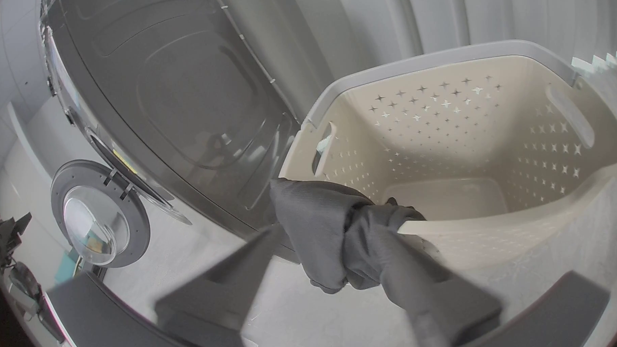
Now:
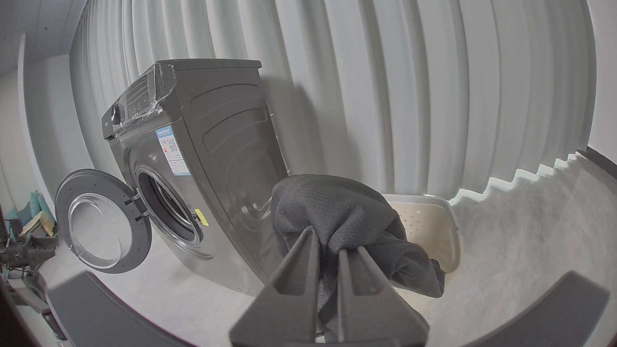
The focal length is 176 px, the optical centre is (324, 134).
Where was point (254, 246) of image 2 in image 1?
[221, 192]
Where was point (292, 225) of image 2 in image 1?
moved
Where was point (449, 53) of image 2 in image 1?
out of view
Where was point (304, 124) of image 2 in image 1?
[283, 17]
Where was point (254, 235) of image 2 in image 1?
[216, 174]
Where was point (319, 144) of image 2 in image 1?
[308, 35]
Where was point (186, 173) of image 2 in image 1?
[77, 96]
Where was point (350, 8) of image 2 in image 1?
out of view
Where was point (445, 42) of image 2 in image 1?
out of view
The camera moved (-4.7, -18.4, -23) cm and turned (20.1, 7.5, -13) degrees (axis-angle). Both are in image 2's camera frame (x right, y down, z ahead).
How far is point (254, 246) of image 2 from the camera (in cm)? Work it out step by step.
In image 1: (221, 192)
Lens distortion: too large to triangulate
Depth ≈ 44.4 cm
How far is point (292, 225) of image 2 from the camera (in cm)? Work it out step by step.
In image 1: it moved, so can't triangulate
Depth ≈ 9.8 cm
